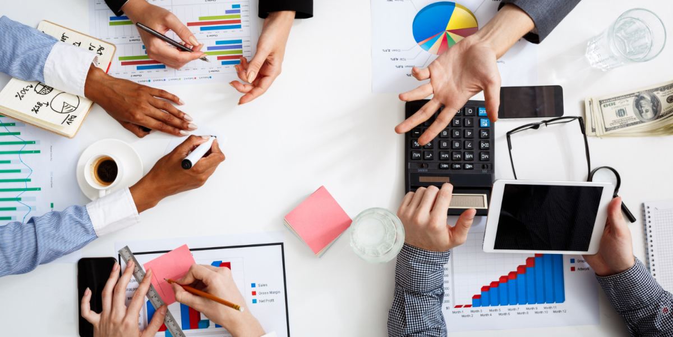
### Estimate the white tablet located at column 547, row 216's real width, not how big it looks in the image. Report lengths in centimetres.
I'd say 11.4 centimetres.

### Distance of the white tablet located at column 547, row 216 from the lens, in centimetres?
The camera is 75.0 centimetres from the white tablet located at column 547, row 216.

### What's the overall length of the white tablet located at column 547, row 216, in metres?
It's about 0.191 metres long.

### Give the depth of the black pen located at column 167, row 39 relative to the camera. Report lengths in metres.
It's about 0.729 metres away.

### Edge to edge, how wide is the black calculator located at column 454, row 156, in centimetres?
It measures about 15.3 centimetres.

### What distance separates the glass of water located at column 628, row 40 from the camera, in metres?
About 0.789 metres from the camera.

